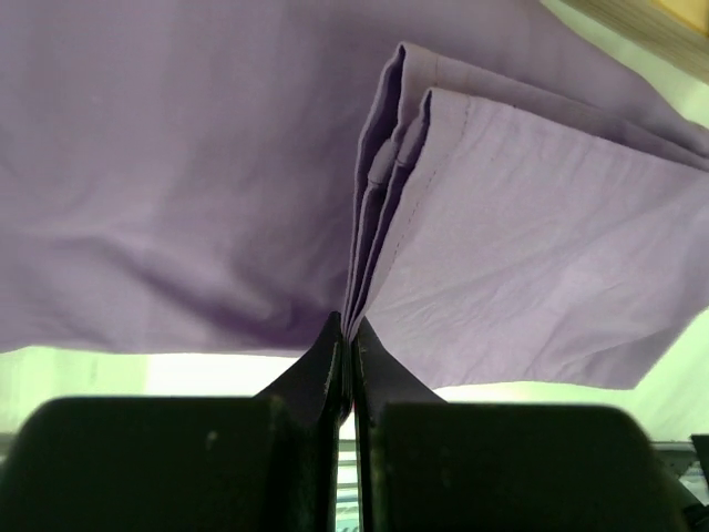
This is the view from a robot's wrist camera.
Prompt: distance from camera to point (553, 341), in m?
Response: around 0.322m

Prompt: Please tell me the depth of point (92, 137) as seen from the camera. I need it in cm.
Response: around 17.1cm

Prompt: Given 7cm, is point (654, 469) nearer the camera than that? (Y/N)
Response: Y

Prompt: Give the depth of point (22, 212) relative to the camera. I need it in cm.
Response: around 18.1cm

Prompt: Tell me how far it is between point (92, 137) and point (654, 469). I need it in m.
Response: around 0.199m

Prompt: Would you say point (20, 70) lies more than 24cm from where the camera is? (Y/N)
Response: N

